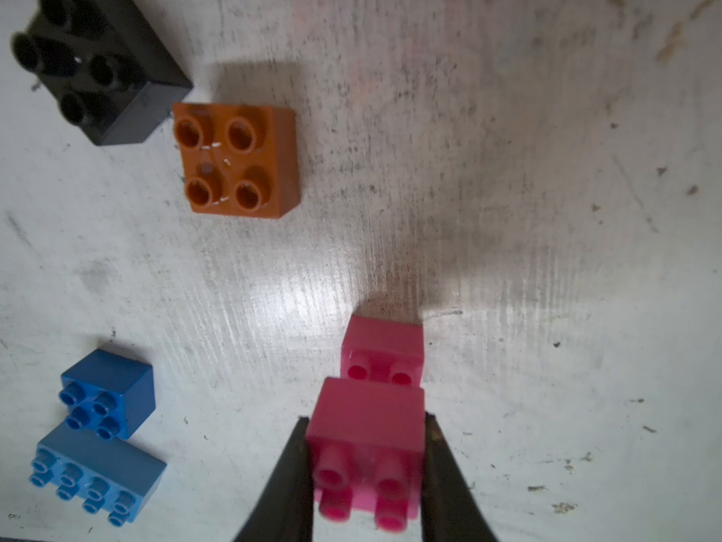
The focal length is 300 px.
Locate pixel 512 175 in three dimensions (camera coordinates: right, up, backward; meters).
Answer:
(0.053, 0.031, -0.104)

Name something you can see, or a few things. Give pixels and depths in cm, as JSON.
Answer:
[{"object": "light blue brick", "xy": [97, 474], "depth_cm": 17.7}, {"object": "black brick", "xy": [99, 70], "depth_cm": 9.0}, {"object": "pink brick", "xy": [366, 450], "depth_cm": 8.3}, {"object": "dark blue brick", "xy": [109, 391], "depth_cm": 14.8}, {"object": "orange brick", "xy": [238, 162], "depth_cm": 9.7}]

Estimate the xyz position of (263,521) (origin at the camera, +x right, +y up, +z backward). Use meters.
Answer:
(-0.020, -0.049, -0.065)

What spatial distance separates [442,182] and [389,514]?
3.83 inches

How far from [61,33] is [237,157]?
5.9 cm

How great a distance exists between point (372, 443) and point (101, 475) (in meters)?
0.189

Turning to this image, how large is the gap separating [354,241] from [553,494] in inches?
6.33

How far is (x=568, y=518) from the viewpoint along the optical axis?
16.2 cm

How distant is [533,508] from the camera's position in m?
0.163

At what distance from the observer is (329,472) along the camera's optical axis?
8.7 centimetres

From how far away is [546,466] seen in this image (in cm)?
15.0

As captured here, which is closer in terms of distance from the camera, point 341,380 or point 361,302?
point 341,380

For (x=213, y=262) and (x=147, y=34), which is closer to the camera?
(x=147, y=34)

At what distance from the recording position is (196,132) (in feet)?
0.315

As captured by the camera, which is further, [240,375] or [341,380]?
[240,375]

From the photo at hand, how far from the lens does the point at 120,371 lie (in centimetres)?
15.6

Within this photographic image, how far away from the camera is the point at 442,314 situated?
0.128m

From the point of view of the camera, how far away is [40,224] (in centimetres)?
13.9
